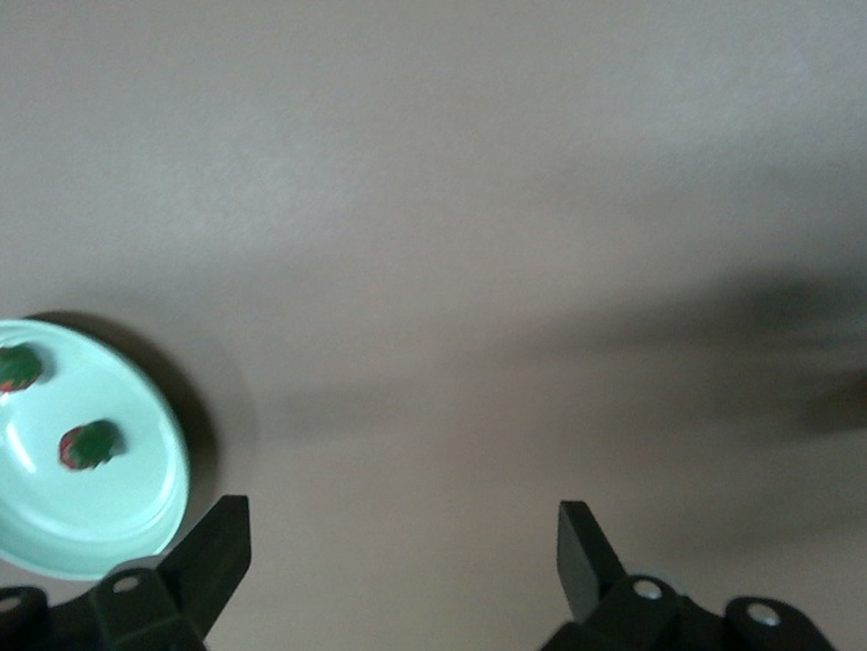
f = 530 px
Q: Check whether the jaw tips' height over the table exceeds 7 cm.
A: yes
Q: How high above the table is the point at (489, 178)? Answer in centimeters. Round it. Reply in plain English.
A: The point at (489, 178) is 0 cm above the table.
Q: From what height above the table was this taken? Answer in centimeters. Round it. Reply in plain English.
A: The camera is 32 cm above the table.
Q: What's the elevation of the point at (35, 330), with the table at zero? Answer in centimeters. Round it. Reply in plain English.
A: Relative to the table, the height of the point at (35, 330) is 2 cm.
